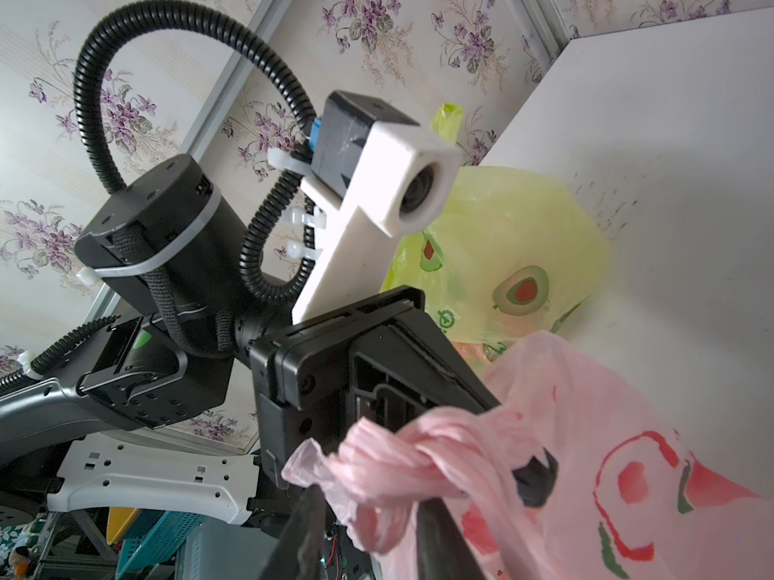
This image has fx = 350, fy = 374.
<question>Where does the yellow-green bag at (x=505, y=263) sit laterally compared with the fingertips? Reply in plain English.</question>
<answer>The sideways correction needed to align the end effector with the yellow-green bag at (x=505, y=263) is 12.2 centimeters to the right.</answer>
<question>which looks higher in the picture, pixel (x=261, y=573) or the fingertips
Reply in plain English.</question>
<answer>In the picture, the fingertips appear higher than pixel (x=261, y=573).</answer>
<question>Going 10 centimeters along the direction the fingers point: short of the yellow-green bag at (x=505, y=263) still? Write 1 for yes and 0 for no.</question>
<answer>1</answer>
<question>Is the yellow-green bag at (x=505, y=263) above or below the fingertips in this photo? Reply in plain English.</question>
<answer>The yellow-green bag at (x=505, y=263) appears above the fingertips in the photo.</answer>
